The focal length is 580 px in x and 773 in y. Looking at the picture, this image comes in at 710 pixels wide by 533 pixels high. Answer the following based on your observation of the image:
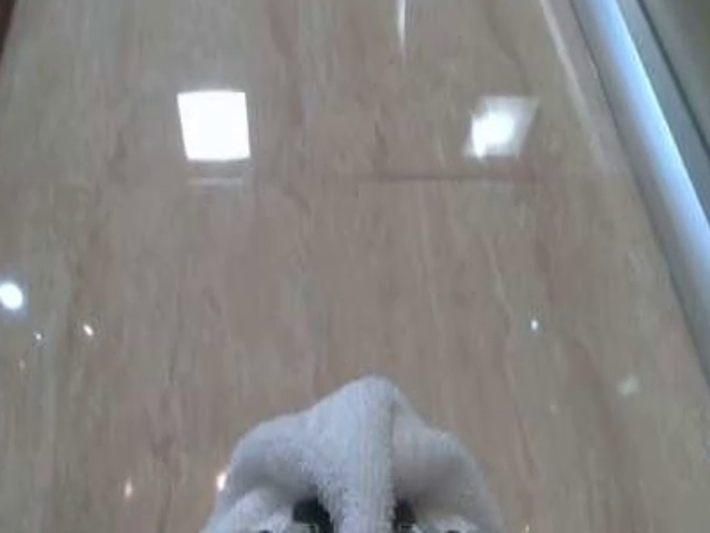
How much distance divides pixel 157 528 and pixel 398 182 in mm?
226

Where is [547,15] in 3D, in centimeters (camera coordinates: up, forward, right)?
(15.3, 49.6, 15.6)

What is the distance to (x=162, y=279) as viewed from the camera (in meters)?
0.349

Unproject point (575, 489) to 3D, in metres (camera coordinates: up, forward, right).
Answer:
(-0.090, 0.310, 0.118)

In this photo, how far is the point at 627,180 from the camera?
16.43 inches

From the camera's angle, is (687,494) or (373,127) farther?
(373,127)

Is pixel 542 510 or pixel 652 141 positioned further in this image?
pixel 652 141

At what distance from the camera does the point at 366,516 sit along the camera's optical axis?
162mm

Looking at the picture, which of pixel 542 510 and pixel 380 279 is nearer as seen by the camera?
pixel 542 510

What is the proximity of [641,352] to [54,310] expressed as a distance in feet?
1.155

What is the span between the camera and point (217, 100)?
42.3 centimetres

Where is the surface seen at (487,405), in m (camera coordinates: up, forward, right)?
(-0.060, 0.329, 0.074)

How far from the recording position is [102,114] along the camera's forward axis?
40.8 centimetres

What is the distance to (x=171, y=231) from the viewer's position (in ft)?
1.200

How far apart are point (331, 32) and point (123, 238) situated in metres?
0.206

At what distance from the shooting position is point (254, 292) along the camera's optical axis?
350 mm

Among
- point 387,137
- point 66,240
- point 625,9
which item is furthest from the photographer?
point 625,9

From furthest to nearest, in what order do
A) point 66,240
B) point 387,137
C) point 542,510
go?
point 387,137, point 66,240, point 542,510

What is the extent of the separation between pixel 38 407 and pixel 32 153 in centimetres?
15.1

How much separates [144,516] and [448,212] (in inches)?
9.23

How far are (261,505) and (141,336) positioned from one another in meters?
0.182

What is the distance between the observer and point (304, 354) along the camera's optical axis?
33.4cm

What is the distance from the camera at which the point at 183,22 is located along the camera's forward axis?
459 mm
